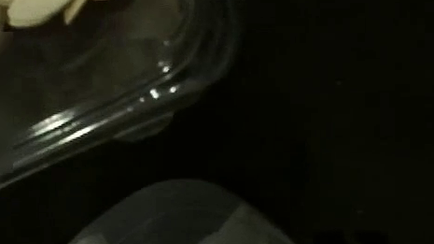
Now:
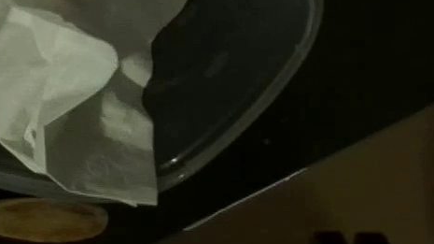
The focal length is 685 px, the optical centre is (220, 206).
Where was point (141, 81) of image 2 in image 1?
out of view
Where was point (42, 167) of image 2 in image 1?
out of view
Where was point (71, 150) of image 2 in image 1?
out of view
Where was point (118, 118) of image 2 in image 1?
out of view
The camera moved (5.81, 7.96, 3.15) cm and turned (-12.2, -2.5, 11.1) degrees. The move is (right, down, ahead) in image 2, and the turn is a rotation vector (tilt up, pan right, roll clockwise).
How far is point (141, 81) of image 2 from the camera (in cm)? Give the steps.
In image 1: out of view, so can't triangulate
Depth ≈ 33.0 cm
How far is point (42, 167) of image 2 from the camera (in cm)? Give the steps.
In image 1: out of view, so can't triangulate
Depth ≈ 29.0 cm
